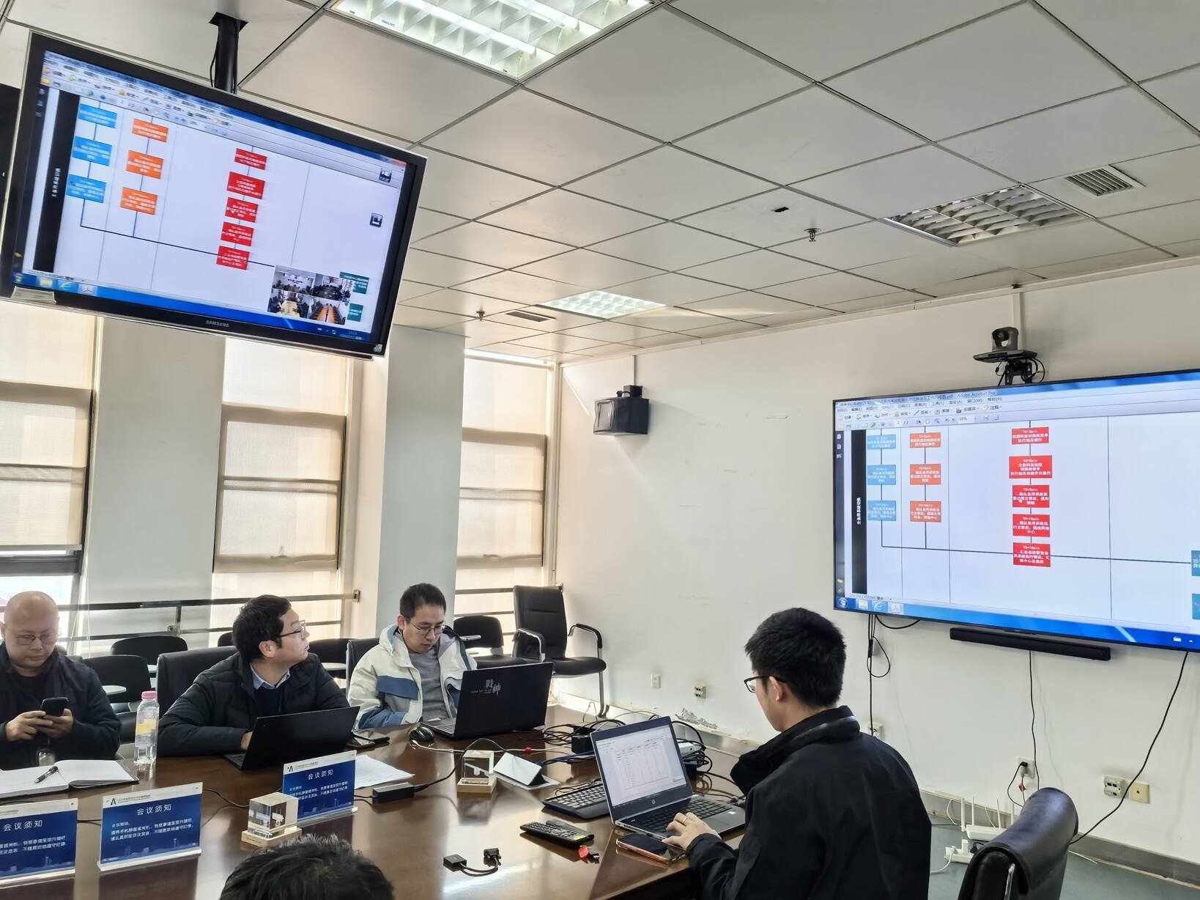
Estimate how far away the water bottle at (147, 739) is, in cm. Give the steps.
Edge pixels: (148, 690), (143, 778)
Physical size ≈ 26.6 cm
Apparent size = √((148 − 143)² + (778 − 690)²) = 88 px
Focal length ≈ 940 px
Distance = focal length × physical size / apparent size = 940 × 26.6 / 88 = 284.1 cm
